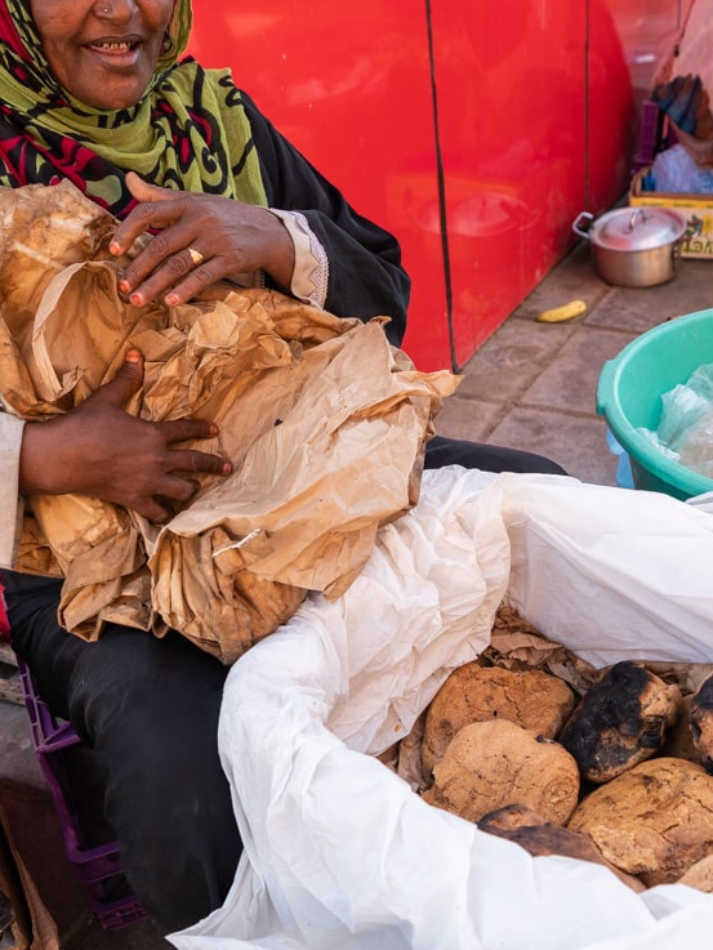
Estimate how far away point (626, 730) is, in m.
1.626
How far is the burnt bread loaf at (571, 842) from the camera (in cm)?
135.1
